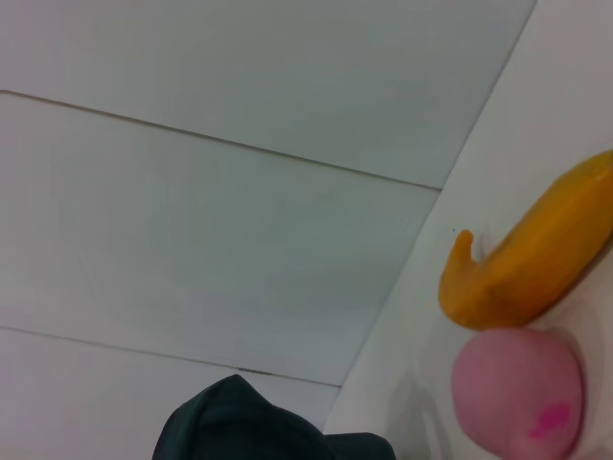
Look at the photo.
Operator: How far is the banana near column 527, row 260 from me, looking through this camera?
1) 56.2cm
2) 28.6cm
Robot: 2)
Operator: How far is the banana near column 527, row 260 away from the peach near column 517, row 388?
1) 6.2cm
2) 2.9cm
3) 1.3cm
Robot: 1)
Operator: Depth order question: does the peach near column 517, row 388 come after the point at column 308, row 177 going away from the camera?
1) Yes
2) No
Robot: 2)
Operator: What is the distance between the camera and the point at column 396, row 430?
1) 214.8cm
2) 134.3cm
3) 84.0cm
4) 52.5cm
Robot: 4)
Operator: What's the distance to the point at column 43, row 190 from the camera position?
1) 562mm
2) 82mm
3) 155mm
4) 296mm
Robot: 1)
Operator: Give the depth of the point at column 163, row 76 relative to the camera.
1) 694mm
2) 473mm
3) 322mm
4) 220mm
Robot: 2)
